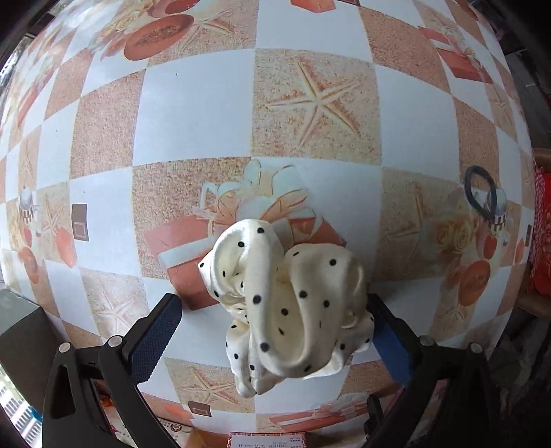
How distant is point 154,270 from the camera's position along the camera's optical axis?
105 mm

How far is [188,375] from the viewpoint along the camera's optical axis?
0.122 metres

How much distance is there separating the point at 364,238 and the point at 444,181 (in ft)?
0.220

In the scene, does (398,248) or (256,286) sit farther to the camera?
(398,248)

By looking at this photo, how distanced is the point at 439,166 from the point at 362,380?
0.520 feet

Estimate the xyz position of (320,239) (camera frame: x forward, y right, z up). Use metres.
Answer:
(0.101, 0.025, -0.002)

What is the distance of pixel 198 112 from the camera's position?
0.288ft

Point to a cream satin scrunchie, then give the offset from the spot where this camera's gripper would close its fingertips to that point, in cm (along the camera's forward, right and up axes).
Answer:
(286,303), offset (-6.0, 0.6, 1.1)

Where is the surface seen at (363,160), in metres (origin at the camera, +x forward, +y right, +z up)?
(0.092, 0.046, 0.037)

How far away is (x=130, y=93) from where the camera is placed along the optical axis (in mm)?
83

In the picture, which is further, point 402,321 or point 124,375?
point 402,321

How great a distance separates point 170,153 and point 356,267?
10.1 cm

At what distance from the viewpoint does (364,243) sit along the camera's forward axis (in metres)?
0.101

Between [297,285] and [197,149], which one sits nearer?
[297,285]

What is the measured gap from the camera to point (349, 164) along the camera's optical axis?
9.3cm

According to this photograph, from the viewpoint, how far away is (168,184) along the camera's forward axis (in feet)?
0.313

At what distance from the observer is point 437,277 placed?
0.349ft

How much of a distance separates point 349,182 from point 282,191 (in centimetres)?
3.3
